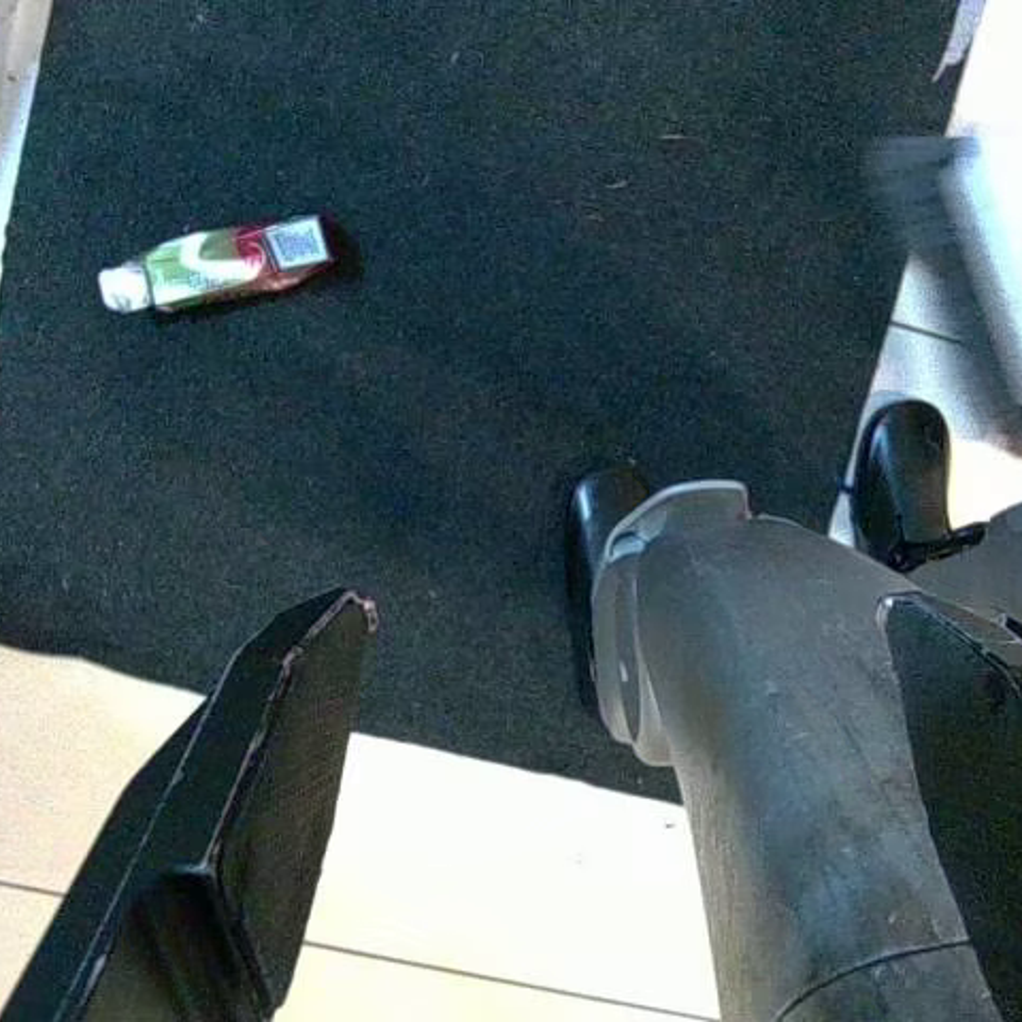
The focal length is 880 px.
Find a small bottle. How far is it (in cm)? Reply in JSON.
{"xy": [213, 260], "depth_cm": 58.3}
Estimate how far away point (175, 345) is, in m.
0.61
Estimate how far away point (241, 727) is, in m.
0.08
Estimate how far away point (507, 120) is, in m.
0.61
